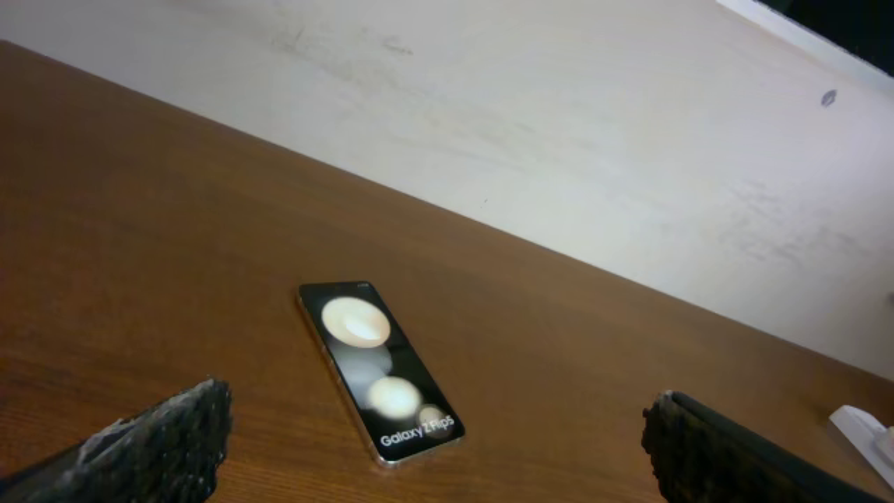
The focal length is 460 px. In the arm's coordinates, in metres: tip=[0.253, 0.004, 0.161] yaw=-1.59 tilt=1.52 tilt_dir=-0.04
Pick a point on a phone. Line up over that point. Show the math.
Phone: pixel (408, 419)
Where the gripper would land: below the picture
Offset right in the picture ~ 0.041 m
Offset up in the picture ~ 0.146 m
Picture right, in the arm's axes = (cos(yaw), sin(yaw)) = (cos(-1.59), sin(-1.59)) = (-0.019, -1.000)
Picture up, in the arm's axes = (-sin(yaw), cos(yaw)) = (1.000, -0.019)
Move = offset right * picture right + offset up * picture up = 0.041 * (-0.019, -1.000) + 0.146 * (1.000, -0.019) = (0.145, -0.044) m
Target = tip + move = (0.253, 0.004) + (0.145, -0.044) = (0.398, -0.040) m
Length of the move = sqrt(0.145**2 + (-0.044)**2) = 0.152 m
Lined up before moving (within 0.02 m)? 0.152 >= 0.02, so no
